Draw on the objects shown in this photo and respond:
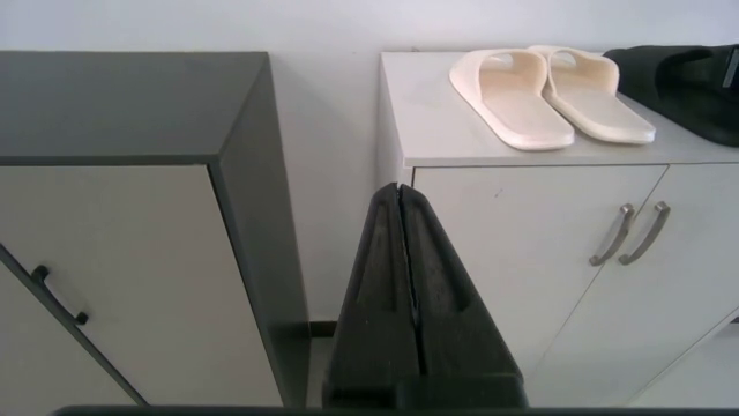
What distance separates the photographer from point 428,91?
17.48 inches

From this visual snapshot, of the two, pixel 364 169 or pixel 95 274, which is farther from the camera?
pixel 364 169

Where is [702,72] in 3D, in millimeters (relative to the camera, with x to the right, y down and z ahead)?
(408, -174, 456)

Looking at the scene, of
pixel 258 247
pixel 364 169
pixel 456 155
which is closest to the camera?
pixel 456 155

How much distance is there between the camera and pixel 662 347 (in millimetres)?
607

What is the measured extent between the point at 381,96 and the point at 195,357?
47.0 centimetres

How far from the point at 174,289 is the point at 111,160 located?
7.09 inches

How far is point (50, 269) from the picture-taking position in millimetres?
419

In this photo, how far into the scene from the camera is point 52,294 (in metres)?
0.446

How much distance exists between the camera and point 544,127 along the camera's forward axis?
0.352 meters

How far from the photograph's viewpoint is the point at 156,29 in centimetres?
52.6

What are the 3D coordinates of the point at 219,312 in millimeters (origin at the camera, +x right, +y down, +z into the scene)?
(-191, 126, 484)

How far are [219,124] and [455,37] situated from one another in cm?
36.6

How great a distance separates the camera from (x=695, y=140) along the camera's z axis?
0.382m

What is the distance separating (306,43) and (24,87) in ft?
1.142

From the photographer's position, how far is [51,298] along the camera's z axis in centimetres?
45.0

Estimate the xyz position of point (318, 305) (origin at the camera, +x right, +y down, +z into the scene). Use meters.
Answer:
(-0.126, 0.228, 0.944)

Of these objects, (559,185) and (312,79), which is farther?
(312,79)

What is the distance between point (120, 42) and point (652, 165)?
68.5 centimetres

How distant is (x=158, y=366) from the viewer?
0.565 m

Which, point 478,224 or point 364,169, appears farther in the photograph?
point 364,169

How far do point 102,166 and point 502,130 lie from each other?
1.213 ft

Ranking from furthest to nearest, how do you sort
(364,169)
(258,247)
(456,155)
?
(364,169)
(258,247)
(456,155)
